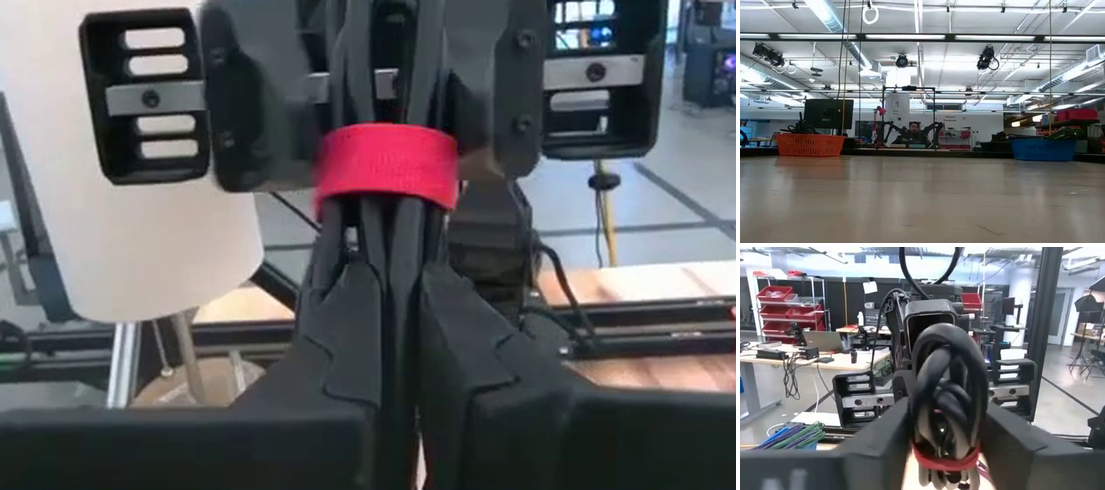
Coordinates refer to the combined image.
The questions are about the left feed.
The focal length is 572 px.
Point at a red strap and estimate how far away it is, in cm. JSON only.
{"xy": [384, 164], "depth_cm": 10.4}
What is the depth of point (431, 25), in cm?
11.0
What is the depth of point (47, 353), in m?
0.664
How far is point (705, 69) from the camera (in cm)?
437.9
